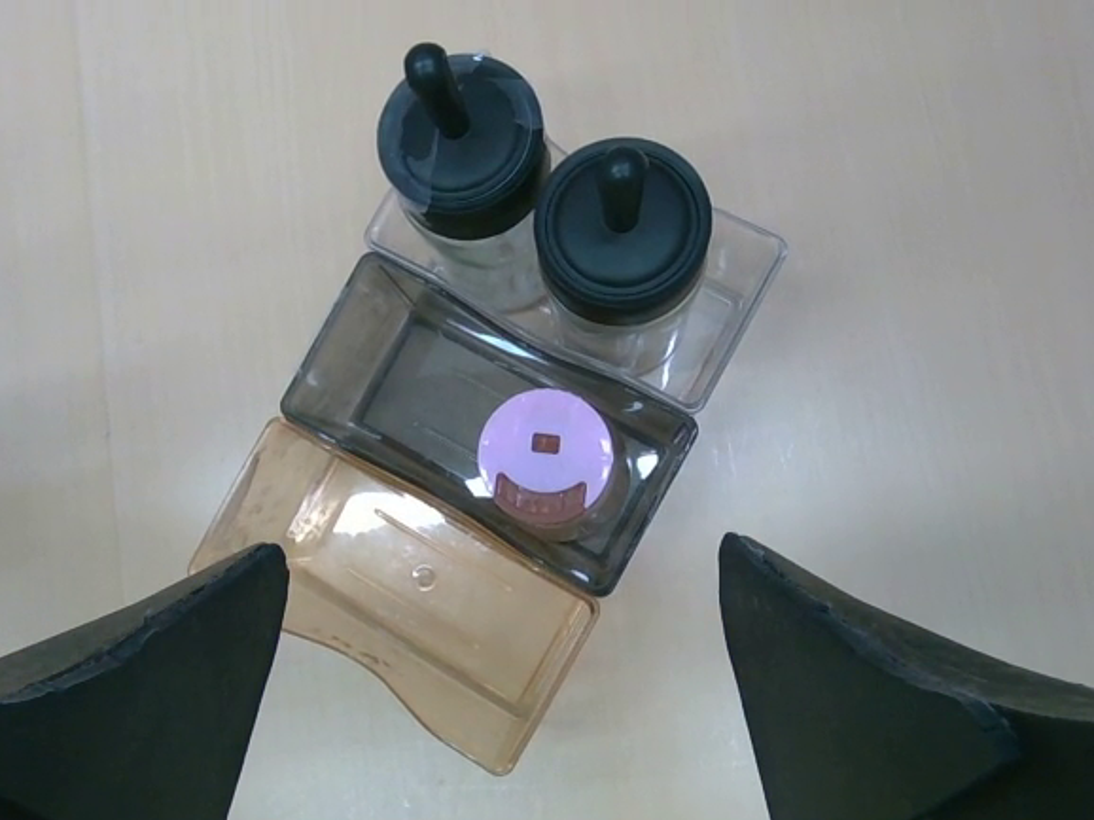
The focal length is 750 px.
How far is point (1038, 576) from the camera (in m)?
0.33
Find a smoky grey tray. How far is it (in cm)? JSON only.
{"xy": [392, 358], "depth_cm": 37.7}
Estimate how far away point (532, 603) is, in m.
0.36
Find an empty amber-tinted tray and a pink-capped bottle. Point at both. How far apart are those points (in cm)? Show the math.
Empty amber-tinted tray: at (400, 597), depth ≈ 36.7 cm
Pink-capped bottle: at (547, 453), depth ≈ 25.3 cm
Gap in the image plane ≈ 9.8 cm
Depth gap = 36.7 - 25.3 = 11.4 cm
Distance = √(gap in the image plane² + depth gap²) = √(9.8² + 11.4²) = 15.0 cm
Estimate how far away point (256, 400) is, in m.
0.39
